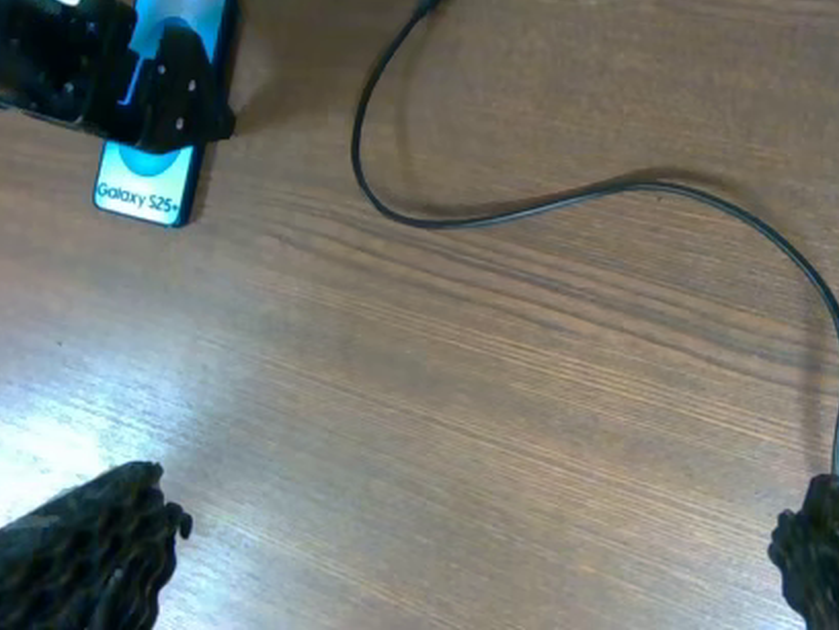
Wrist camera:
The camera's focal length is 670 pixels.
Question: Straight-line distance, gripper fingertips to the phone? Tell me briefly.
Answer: 0.401 m in a straight line.

